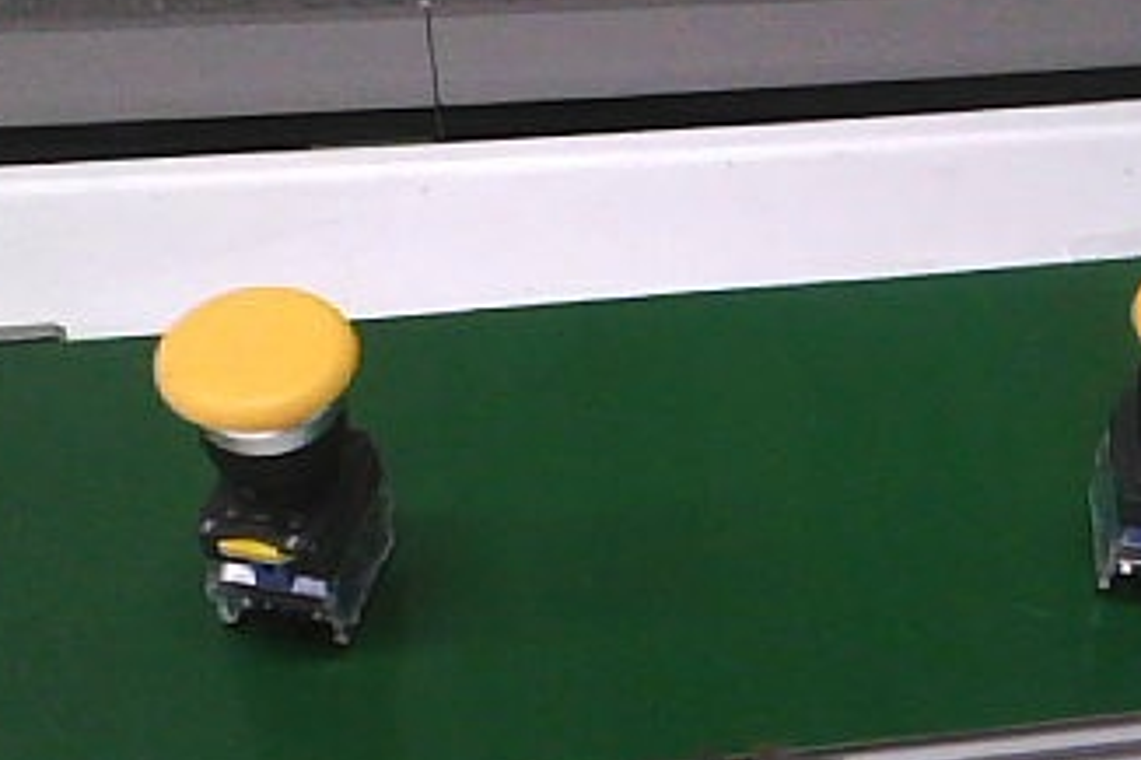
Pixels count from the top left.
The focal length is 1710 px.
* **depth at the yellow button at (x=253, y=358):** 0.331 meters.
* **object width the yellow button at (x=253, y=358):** 0.038 meters.
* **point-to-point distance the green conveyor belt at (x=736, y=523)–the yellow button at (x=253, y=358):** 0.123 meters.
